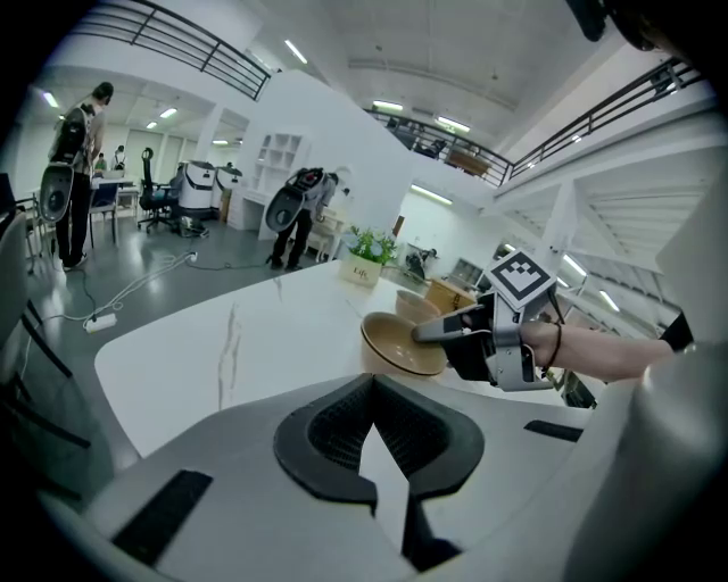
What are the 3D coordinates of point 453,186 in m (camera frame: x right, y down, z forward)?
(1.929, -2.368, 3.372)

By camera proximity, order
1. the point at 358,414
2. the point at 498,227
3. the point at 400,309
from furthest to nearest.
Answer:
the point at 498,227, the point at 400,309, the point at 358,414

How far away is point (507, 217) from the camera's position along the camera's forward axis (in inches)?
131.98

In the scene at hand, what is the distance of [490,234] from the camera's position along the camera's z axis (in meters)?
4.009

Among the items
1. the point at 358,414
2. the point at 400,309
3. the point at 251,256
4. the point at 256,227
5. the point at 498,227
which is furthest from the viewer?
the point at 498,227

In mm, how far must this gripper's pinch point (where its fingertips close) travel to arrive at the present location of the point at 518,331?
145

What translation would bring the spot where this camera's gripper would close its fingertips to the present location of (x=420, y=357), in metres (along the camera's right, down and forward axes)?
(0.064, 0.042, 0.119)

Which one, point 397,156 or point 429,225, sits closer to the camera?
point 397,156

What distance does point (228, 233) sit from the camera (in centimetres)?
227.8

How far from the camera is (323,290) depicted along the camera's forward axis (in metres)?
0.378

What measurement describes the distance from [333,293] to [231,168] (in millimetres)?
4100

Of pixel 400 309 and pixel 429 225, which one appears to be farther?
pixel 429 225

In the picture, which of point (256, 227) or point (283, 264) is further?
point (256, 227)

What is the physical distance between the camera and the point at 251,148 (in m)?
2.434

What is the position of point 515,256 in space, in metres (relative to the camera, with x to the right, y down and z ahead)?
(0.179, -0.041, 0.171)

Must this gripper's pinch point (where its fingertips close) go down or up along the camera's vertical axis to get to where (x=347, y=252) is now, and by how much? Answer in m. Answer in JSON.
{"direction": "up", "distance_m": 0.162}

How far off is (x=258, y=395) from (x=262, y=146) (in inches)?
162.27

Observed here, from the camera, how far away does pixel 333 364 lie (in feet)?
0.656

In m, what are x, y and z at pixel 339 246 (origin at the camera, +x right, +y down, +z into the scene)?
(-0.468, -0.704, 2.678)

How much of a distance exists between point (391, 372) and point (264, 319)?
18.1cm

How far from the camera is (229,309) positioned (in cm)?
19.8

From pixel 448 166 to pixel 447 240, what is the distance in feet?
6.125

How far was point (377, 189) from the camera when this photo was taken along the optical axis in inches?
96.20

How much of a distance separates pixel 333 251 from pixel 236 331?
2.416 meters

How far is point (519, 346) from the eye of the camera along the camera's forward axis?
142 millimetres

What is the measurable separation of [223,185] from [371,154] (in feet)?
9.200

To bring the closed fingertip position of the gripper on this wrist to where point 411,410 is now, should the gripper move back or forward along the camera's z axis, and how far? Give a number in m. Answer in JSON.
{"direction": "back", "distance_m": 0.040}
